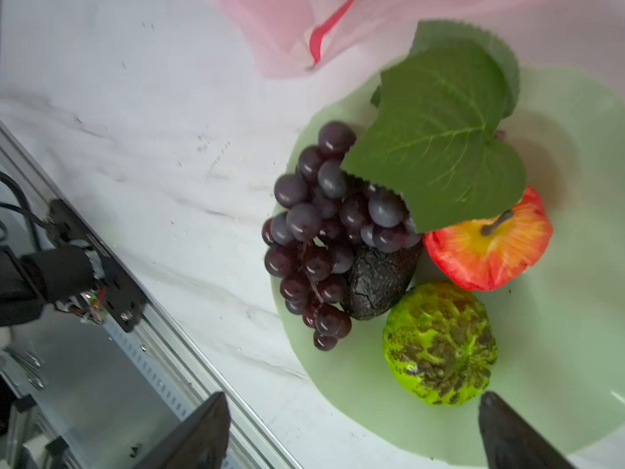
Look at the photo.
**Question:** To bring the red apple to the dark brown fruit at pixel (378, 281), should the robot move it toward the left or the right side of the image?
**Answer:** left

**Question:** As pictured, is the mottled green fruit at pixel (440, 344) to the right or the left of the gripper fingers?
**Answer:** right

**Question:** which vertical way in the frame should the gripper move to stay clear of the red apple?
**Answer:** down

